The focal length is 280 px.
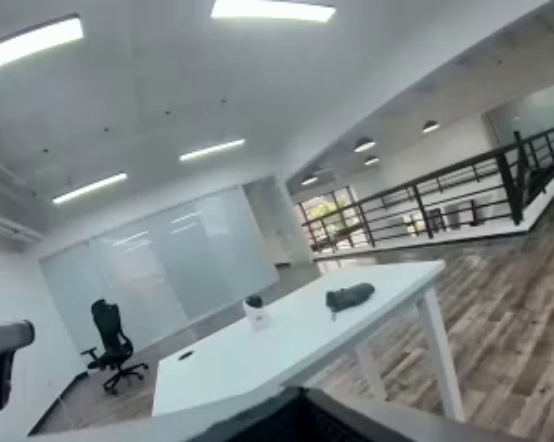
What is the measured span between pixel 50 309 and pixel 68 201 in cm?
190.9

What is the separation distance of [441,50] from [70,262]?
20.395 ft

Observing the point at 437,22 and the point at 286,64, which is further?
the point at 286,64

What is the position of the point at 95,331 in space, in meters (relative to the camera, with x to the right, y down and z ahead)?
(-3.197, 1.829, 4.158)

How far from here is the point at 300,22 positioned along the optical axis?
332.3 centimetres

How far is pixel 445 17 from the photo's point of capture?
2.334m

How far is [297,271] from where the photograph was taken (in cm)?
581.6

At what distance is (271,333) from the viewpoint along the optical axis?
77.7 cm

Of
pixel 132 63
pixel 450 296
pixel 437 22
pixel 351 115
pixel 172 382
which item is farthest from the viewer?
pixel 351 115

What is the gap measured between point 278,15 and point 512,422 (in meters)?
3.005

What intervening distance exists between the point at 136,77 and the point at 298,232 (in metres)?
3.885

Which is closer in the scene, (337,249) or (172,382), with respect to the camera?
(172,382)

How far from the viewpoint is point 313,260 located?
18.369ft

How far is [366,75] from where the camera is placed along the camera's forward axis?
3505mm

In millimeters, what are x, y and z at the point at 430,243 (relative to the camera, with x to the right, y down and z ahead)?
(2058, 272, 3375)

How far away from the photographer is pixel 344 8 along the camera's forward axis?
304.6cm

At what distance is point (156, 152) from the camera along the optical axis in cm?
519.9

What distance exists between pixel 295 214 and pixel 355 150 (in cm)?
180.6

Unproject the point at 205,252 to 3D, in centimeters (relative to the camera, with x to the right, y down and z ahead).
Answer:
(-135.8, 59.0, 516.8)

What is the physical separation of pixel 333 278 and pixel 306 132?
4380 mm

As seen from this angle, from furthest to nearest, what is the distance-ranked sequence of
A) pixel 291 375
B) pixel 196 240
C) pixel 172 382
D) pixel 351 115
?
1. pixel 196 240
2. pixel 351 115
3. pixel 172 382
4. pixel 291 375

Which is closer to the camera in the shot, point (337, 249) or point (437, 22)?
point (437, 22)

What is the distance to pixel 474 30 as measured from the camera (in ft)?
6.995
